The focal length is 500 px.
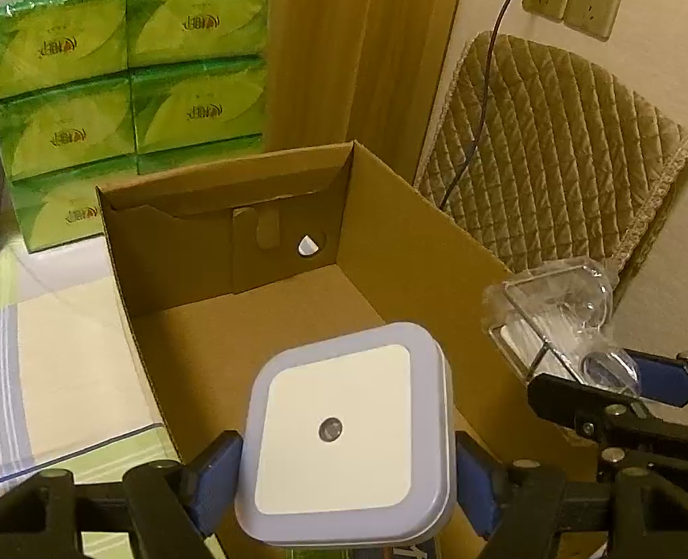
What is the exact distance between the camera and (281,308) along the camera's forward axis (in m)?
0.437

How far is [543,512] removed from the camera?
0.250 ft

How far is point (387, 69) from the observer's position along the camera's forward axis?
0.840 meters

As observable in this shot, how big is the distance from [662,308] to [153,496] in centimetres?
79.0

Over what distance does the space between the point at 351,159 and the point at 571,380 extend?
0.951ft

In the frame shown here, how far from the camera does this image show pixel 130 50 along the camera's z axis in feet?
1.262

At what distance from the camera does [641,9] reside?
0.557 m

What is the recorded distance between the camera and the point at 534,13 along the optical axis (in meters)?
0.710

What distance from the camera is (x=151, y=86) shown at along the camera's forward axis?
414mm

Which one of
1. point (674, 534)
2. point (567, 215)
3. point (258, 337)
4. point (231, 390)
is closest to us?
point (674, 534)

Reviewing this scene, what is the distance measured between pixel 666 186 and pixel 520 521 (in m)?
0.642

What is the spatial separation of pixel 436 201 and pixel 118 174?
60.1 centimetres

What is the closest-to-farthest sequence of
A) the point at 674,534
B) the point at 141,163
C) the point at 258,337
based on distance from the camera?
1. the point at 674,534
2. the point at 258,337
3. the point at 141,163

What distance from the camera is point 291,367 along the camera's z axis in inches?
6.06

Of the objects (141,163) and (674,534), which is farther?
(141,163)

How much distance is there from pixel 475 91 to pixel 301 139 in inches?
12.02

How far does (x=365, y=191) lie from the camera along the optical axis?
1.363ft

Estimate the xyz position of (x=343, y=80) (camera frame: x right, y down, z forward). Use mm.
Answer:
(-1, -337, 804)

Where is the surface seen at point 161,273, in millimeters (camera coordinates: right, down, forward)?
(-147, -6, 387)

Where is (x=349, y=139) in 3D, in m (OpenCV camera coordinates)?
(0.009, -0.255, 0.892)

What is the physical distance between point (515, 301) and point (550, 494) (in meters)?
0.137

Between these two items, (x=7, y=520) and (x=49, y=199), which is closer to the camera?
(x=7, y=520)
